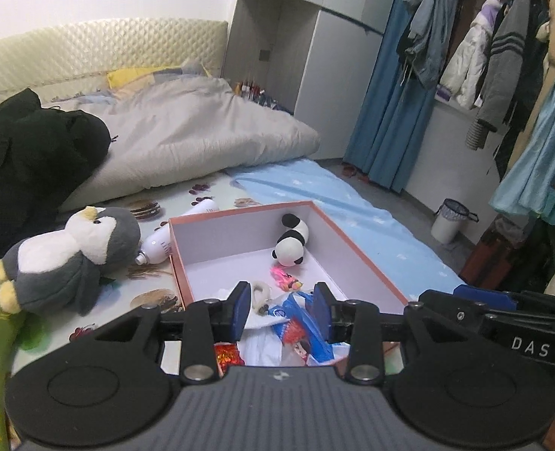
camera depth of pixel (313, 108):
2.00 m
more distant of pixel (383, 62) / pixel (433, 348):
Pixel (383, 62)
depth reading for pixel (47, 237):
0.38 m
estimated depth of pixel (286, 250):
0.57 m
